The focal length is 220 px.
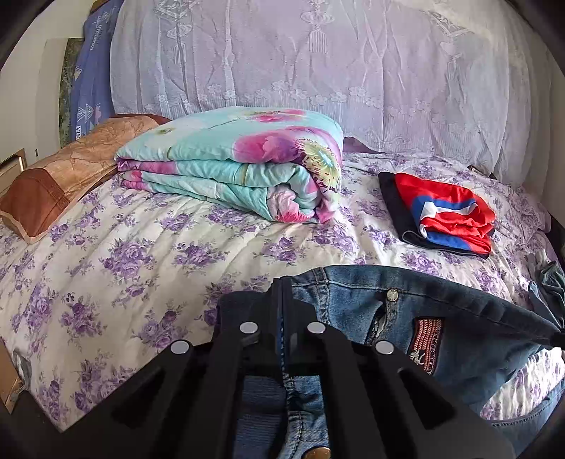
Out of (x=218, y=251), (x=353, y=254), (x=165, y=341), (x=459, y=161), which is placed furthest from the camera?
(x=459, y=161)

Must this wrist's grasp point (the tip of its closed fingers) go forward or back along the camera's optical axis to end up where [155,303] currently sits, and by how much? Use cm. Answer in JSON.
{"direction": "forward", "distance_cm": 4.8}

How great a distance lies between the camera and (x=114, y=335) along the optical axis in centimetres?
13.9

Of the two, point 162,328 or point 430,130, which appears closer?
point 162,328

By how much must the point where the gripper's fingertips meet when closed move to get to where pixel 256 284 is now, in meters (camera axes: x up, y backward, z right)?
(-0.018, -0.084, -0.024)

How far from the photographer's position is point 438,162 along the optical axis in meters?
0.50

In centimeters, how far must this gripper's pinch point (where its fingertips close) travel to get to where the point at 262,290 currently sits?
8.4

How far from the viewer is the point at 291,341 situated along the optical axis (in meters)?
0.07

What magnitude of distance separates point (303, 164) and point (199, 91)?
56.9 cm

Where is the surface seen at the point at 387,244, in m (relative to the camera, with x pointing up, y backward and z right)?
(-0.020, -0.312, 0.167)

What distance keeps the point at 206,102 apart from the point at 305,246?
633mm

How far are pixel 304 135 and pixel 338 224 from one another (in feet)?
0.52

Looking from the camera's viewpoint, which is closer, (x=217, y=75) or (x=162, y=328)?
(x=162, y=328)

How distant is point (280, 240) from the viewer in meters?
0.27

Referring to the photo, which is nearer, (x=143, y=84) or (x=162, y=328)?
(x=162, y=328)

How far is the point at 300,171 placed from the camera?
0.28 m

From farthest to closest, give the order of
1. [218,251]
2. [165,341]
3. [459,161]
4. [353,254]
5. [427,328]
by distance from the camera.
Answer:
[459,161]
[353,254]
[218,251]
[165,341]
[427,328]

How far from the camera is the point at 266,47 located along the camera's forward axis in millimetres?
472

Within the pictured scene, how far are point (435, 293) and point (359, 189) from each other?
36.1 cm

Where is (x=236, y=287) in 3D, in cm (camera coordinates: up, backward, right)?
(-5.5, -21.0, -4.4)

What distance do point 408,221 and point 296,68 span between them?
524 millimetres

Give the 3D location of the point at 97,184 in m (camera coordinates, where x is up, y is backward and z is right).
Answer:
(0.097, -0.323, -0.378)

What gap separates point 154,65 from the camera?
49.3 centimetres

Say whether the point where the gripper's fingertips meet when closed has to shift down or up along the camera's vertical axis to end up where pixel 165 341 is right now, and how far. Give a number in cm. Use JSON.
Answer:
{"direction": "down", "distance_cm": 5.9}

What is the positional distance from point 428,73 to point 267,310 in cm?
75.6

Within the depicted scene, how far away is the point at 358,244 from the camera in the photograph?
29.5 centimetres

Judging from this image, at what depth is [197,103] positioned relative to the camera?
2.002 ft
